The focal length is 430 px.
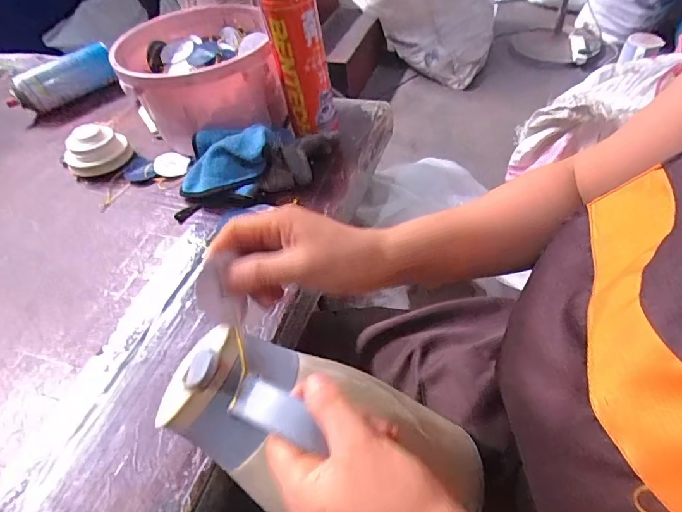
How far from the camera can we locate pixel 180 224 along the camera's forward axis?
0.56 meters

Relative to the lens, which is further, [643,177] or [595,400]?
[643,177]

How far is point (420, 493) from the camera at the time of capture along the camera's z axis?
0.22 metres

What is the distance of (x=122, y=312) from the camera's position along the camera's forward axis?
1.603 feet

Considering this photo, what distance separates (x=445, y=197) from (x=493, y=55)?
131.5 cm

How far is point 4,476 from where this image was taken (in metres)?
0.39

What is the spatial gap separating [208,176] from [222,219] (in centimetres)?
5.6

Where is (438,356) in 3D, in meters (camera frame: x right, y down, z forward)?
(0.108, 0.110, 0.466)

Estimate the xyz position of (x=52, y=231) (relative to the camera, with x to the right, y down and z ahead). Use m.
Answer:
(-0.350, -0.029, 0.563)

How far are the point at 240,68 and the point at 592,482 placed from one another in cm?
54.4

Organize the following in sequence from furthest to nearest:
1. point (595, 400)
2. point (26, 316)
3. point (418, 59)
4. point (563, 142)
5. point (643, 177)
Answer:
point (418, 59), point (563, 142), point (26, 316), point (643, 177), point (595, 400)

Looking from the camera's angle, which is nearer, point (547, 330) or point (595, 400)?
point (595, 400)

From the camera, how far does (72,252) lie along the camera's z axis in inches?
21.15

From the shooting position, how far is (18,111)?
0.78m

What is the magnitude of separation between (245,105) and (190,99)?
6.9cm

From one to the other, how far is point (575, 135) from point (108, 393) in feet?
2.31

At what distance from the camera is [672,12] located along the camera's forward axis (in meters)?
1.64

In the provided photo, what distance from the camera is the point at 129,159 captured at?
0.65 m

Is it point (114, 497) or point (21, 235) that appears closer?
point (114, 497)

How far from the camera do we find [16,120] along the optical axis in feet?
2.54

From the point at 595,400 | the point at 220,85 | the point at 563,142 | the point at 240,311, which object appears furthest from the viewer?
the point at 563,142

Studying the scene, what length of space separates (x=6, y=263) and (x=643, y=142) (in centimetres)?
66.7

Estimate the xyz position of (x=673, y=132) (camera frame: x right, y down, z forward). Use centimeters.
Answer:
(21.8, -8.1, 26.7)
